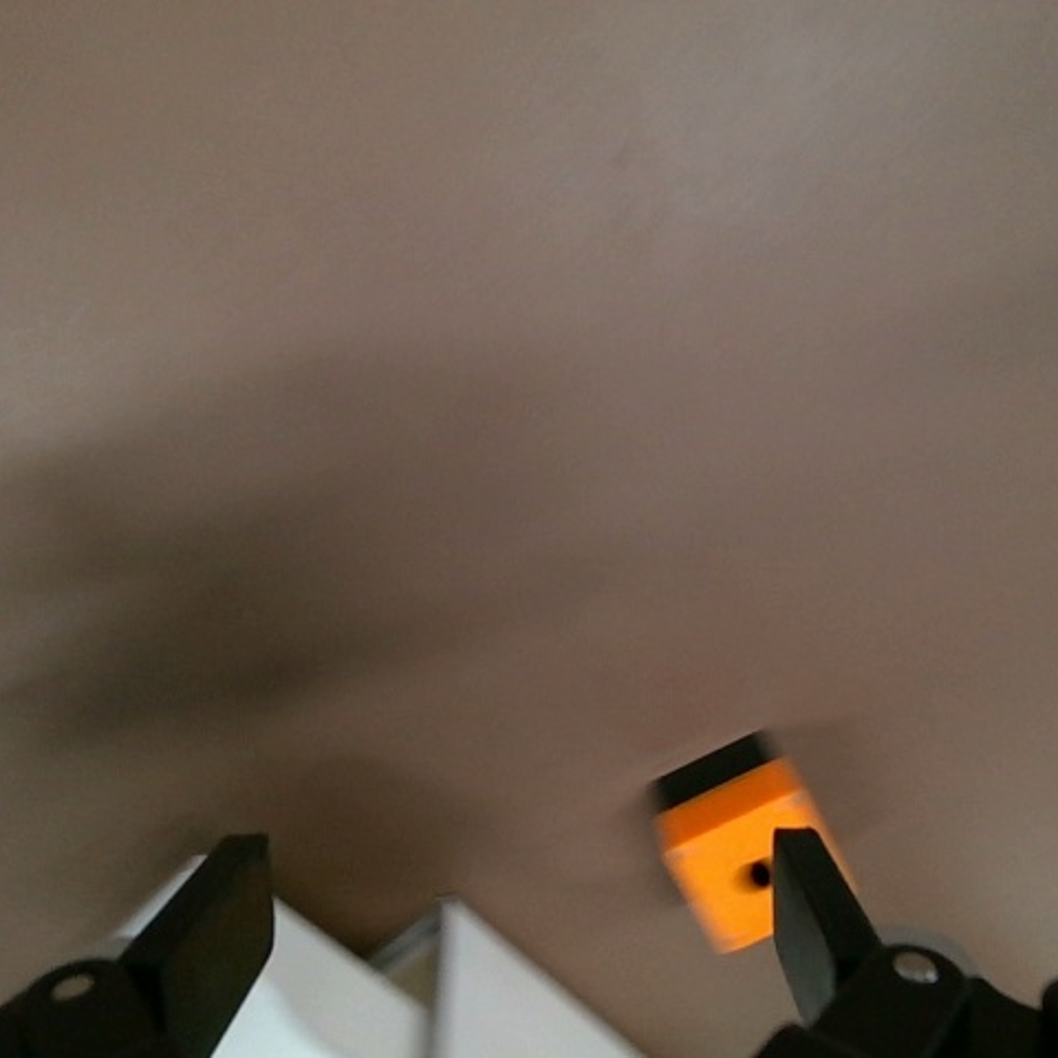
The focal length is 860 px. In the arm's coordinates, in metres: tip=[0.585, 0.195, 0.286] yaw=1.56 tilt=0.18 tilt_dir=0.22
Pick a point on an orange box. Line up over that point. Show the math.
Orange box: pixel (739, 847)
Where the gripper would land: (528, 488)
Gap right in the image ≈ 0.107 m
Gap up in the image ≈ -0.181 m
Image right, in the arm's axes = (cos(yaw), sin(yaw)) = (cos(1.56), sin(1.56)) = (0.011, 1.000)
Image up, in the arm's axes = (-sin(yaw), cos(yaw)) = (-1.000, 0.011)
Move = gap right × image right + gap up × image up = 0.107 × (0.011, 1.000) + (-0.181) × (-1.000, 0.011) = (0.182, 0.105) m
Goal = tip + move = (0.585, 0.195) + (0.182, 0.105) = (0.767, 0.300) m
Distance to move = √(0.182² + 0.105²) = 0.210 m
Lined up before the move (within 0.02 m)? 0.210 ≥ 0.02, so no
